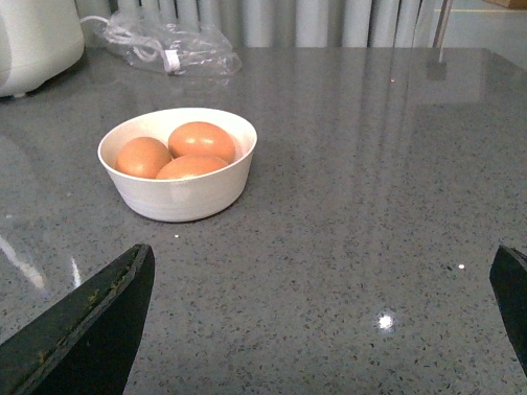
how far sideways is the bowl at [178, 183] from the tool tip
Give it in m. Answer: 0.077 m left
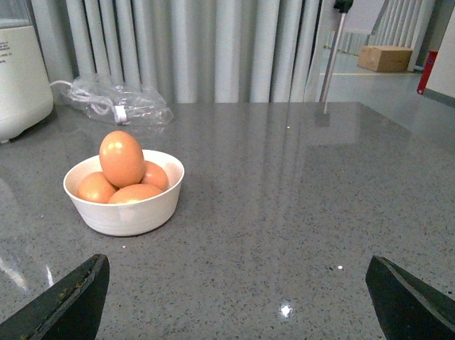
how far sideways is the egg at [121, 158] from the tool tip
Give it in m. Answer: 0.090 m left
